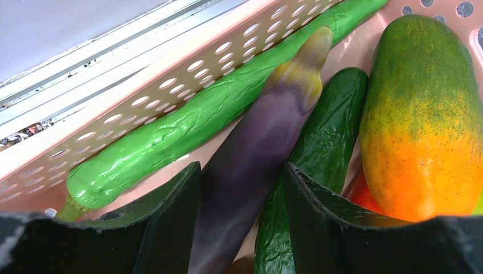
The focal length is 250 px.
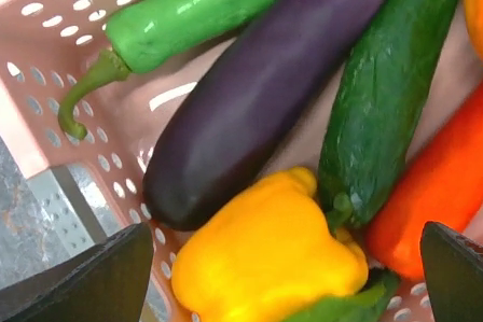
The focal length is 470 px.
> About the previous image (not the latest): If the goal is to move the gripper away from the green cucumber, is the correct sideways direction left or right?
right
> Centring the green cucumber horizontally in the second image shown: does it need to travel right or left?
left
